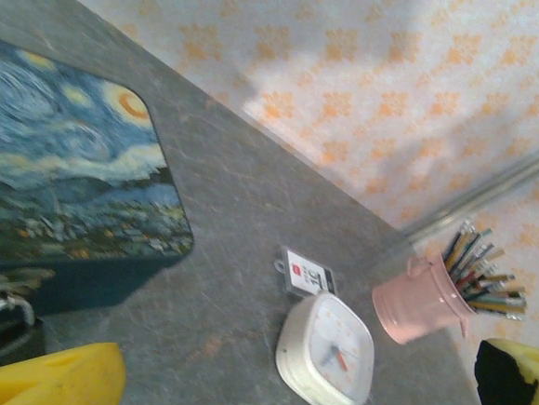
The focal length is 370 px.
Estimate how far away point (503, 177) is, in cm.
77.1
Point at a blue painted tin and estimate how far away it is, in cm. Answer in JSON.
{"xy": [74, 168], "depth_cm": 17.9}
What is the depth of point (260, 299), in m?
0.351
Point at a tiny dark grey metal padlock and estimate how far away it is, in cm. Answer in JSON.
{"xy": [17, 330], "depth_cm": 16.7}
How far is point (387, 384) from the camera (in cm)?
44.1
